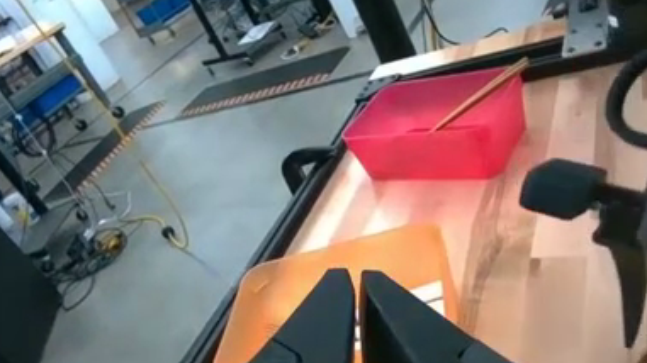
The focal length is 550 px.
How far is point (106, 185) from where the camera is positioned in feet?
12.354

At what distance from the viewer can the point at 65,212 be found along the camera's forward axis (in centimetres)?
336.0

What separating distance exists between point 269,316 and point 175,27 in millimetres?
6508

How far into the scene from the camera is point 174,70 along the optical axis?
18.335 feet

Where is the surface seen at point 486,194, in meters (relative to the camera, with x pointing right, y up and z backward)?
(0.165, -0.013, -0.564)

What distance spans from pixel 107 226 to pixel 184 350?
1408 millimetres

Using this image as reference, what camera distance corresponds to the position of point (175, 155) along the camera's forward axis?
144.36 inches

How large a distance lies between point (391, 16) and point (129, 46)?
4911 millimetres

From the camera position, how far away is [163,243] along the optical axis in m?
2.754

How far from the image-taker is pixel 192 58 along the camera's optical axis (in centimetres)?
562.2

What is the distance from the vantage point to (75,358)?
2251mm

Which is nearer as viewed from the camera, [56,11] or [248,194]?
[248,194]

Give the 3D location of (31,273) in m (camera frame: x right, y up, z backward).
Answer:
(-1.400, -0.443, -2.564)

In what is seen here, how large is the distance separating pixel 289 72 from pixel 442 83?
11.493ft

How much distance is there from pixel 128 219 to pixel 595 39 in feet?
9.550

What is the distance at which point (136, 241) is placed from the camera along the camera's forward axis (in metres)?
2.899

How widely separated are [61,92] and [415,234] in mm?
4618

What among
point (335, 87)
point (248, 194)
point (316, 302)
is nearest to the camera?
point (316, 302)

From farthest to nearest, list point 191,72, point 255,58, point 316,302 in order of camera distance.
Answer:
point 191,72 > point 255,58 > point 316,302

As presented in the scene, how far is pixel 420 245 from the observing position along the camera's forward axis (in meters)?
0.463

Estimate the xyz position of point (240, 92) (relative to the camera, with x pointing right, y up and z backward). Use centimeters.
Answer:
(-63.1, 66.9, -414.8)

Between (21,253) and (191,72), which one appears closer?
(21,253)

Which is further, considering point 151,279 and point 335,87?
point 335,87
